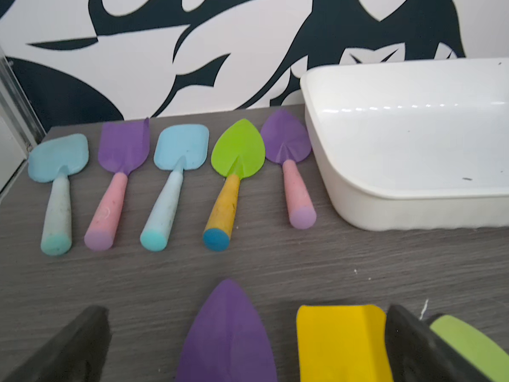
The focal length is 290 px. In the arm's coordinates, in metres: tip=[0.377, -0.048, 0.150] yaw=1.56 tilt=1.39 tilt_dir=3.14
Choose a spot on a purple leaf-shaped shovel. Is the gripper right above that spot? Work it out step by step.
Purple leaf-shaped shovel: pixel (227, 371)
Going straight down, the gripper lands: below the image
Offset right in the image ≈ -0.015 m
Offset up in the image ≈ 0.031 m
Image right, in the arm's axes = (cos(yaw), sin(yaw)) = (cos(1.56), sin(1.56)) = (0.011, 1.000)
Image up, in the arm's axes = (-sin(yaw), cos(yaw)) = (-1.000, 0.011)
Move = offset right × image right + offset up × image up = -0.015 × (0.011, 1.000) + 0.031 × (-1.000, 0.011) = (-0.031, -0.015) m
New position = tip + move = (0.377, -0.048) + (-0.031, -0.015) = (0.346, -0.063) m
Length of the move = √((-0.031)² + (-0.015)²) = 0.034 m
Lined up (within 0.02 m)? 0.034 ≥ 0.02, so no
